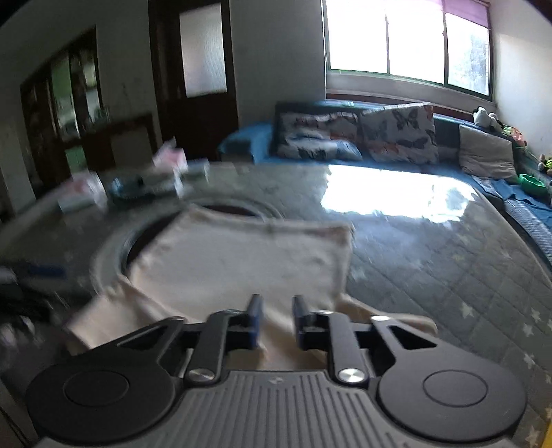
| the spot at (319, 34) to the spot at (464, 252) depth separation (millimeters) | 1276 |
| Euclidean distance the spot at (464, 252) to the spot at (430, 158) (millimeters) | 1733 |
| estimated 3D distance, the spot at (432, 101) to the spot at (273, 205) (millimeters) | 2710 |
| the spot at (432, 101) depth estimate (millimeters) | 2071 |
| farther item, the spot at (449, 235) vs the spot at (273, 205) | spot at (273, 205) |
| line length the spot at (319, 34) to the spot at (449, 235) (millimeters) | 2090 |
